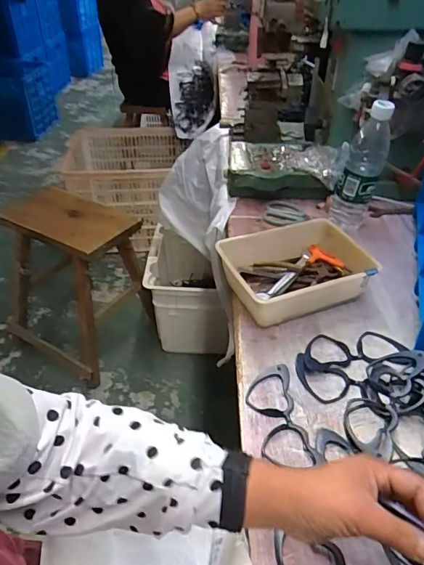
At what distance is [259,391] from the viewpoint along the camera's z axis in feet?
1.77

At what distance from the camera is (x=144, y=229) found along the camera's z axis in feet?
6.58

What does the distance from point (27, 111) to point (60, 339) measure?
1621 mm

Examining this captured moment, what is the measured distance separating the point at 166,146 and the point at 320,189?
1.56 meters

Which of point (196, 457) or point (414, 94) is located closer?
point (196, 457)

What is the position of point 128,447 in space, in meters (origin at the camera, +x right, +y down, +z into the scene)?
(-0.064, 0.128, 0.342)

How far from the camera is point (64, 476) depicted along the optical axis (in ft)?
1.06

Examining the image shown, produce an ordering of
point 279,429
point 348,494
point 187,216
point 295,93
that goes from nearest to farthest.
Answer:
point 348,494, point 279,429, point 295,93, point 187,216

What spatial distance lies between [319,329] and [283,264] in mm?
128

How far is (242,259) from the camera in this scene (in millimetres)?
711

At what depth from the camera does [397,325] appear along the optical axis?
64.0 cm

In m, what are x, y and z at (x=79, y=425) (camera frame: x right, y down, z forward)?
(-0.104, 0.112, 0.348)

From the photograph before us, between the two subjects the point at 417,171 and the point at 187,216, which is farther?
the point at 187,216

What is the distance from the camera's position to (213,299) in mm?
1374

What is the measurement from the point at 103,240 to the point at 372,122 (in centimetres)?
77.1

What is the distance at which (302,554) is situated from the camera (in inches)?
15.81

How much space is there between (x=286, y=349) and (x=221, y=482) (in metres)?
0.28

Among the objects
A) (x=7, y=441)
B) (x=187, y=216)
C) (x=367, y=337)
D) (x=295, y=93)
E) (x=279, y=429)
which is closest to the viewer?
(x=7, y=441)

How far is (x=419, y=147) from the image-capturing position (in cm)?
90.3

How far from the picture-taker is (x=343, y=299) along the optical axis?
0.65 meters

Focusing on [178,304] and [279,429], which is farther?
[178,304]

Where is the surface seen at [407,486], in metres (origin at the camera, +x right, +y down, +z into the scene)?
(0.147, 0.153, 0.331)

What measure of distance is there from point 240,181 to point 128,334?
0.93 metres
